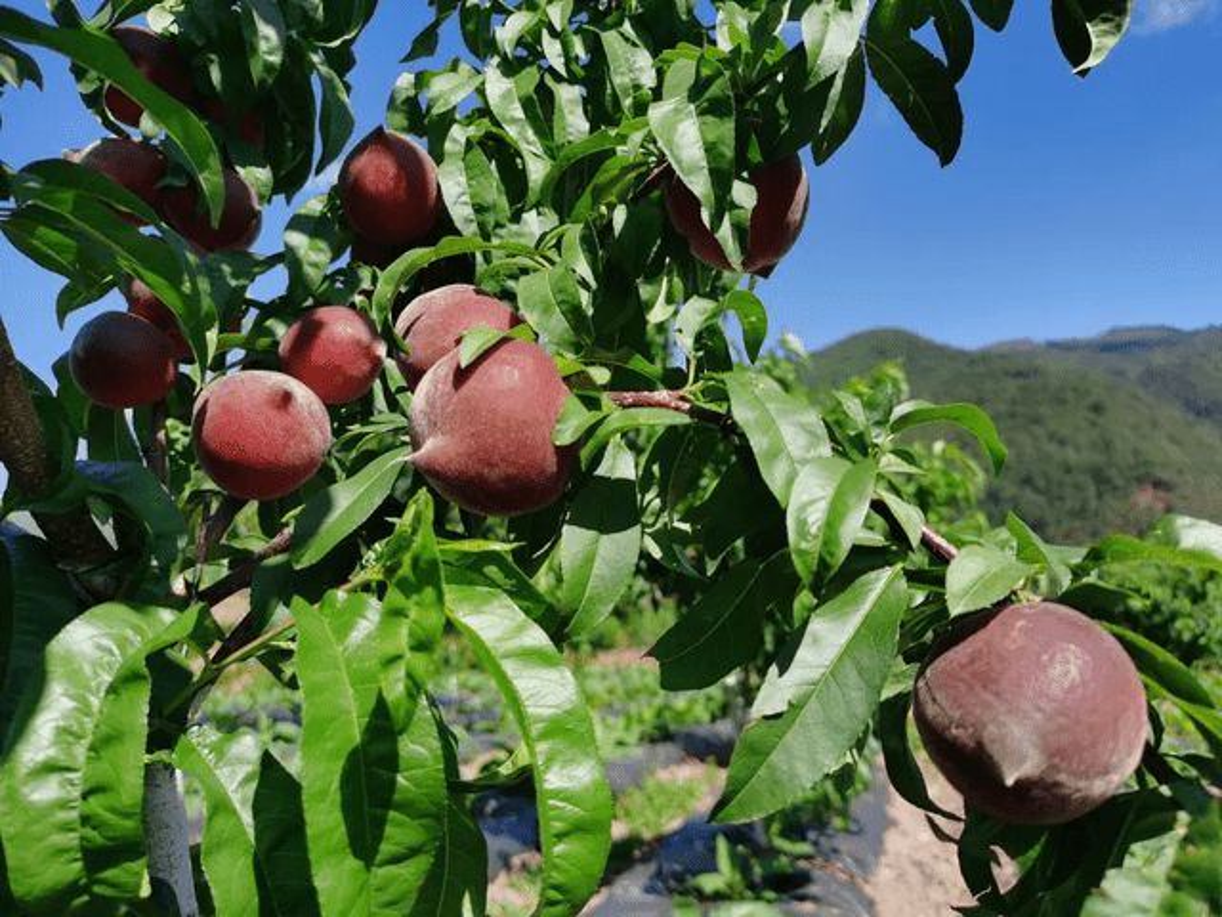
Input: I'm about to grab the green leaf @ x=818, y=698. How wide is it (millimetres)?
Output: 36 millimetres.
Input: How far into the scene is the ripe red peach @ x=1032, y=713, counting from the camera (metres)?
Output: 0.435 metres.
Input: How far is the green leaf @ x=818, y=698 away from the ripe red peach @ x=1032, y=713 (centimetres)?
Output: 6.7 centimetres.
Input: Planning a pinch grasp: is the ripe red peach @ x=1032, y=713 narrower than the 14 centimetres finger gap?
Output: Yes.
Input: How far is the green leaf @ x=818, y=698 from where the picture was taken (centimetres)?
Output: 45.0 centimetres.
